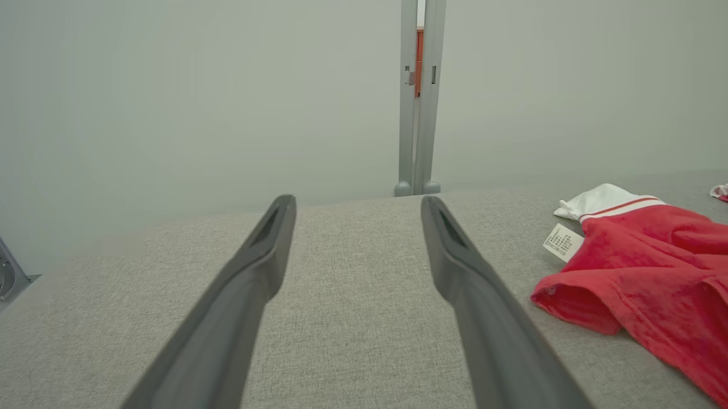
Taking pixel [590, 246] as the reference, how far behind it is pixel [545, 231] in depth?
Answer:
0.085 m.
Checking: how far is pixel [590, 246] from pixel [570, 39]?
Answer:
0.567 m.
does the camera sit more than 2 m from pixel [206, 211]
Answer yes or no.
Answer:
No.
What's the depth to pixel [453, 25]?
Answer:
0.584 m.
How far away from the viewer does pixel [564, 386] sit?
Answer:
0.055 m.
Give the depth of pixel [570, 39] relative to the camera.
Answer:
0.621 m.
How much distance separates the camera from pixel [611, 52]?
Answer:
0.644 m.
